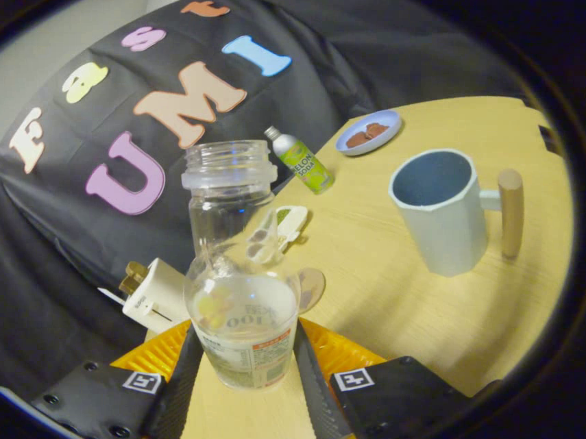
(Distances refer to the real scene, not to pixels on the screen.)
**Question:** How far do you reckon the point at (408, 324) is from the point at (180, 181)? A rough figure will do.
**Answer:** about 74 centimetres

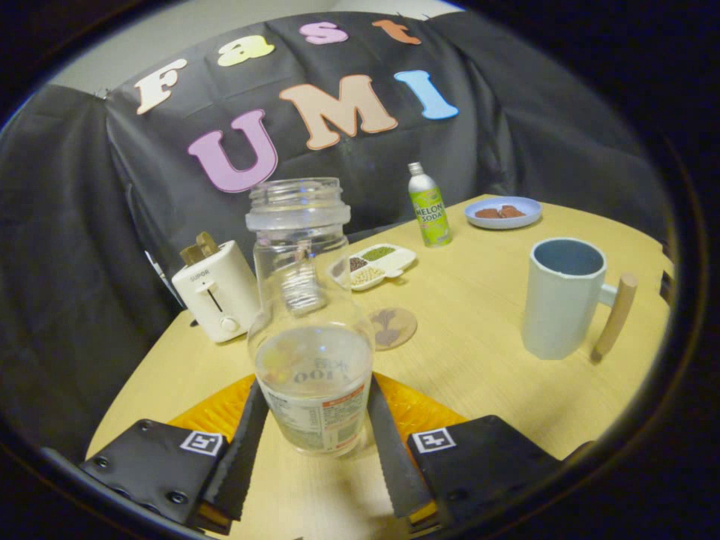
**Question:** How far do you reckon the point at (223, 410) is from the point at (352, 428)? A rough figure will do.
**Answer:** about 7 centimetres

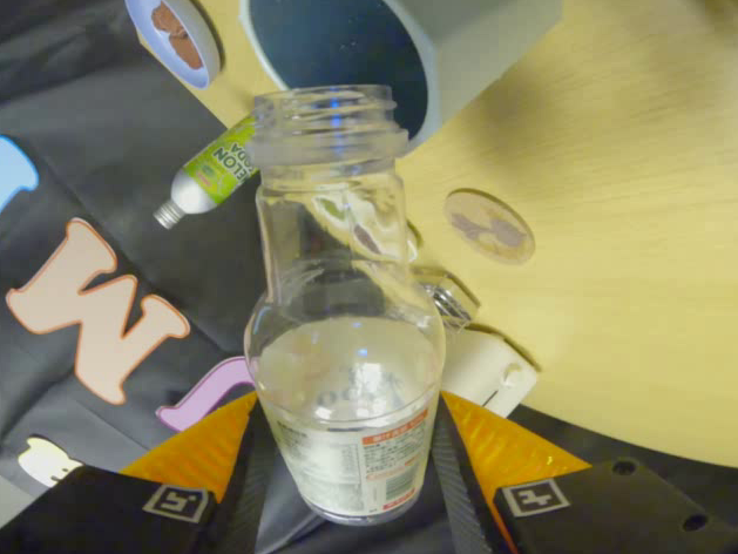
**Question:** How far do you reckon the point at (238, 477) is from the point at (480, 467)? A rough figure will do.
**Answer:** about 6 centimetres

